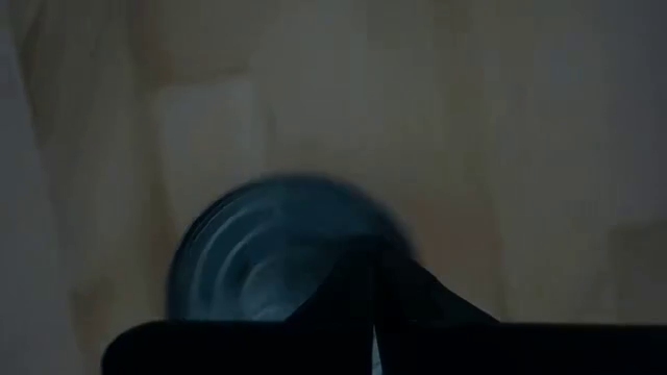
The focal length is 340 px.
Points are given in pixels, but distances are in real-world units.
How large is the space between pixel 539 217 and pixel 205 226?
142mm

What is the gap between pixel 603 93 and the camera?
139 millimetres

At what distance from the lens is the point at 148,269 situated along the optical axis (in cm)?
14.4

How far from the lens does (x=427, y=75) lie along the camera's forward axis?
138mm

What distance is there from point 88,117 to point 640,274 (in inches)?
9.63

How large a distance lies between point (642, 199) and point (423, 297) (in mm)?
140

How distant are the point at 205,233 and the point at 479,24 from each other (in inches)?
5.60

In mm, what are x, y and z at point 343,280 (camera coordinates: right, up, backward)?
(2, -19, -71)

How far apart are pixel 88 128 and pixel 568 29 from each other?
202 millimetres

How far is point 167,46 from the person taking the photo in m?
0.137

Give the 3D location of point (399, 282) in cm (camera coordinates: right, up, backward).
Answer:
(1.4, -2.0, -7.1)

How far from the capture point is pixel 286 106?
13.9 cm

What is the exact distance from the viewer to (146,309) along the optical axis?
0.479ft

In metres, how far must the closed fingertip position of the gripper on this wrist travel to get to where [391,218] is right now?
0.037

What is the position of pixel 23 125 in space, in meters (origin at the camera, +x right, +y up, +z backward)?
(-0.129, 0.026, -0.139)

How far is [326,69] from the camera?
0.452 feet

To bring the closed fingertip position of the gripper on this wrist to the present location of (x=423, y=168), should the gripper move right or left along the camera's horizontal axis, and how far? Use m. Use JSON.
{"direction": "right", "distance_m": 0.026}

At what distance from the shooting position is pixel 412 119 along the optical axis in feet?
0.458

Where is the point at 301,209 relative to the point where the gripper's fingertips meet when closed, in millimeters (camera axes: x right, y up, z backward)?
(-24, 10, -32)

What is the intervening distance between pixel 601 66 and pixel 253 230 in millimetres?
159

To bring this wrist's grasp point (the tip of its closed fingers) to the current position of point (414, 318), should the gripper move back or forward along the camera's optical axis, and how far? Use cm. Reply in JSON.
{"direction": "back", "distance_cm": 4.9}

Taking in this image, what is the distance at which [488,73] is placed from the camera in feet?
0.453
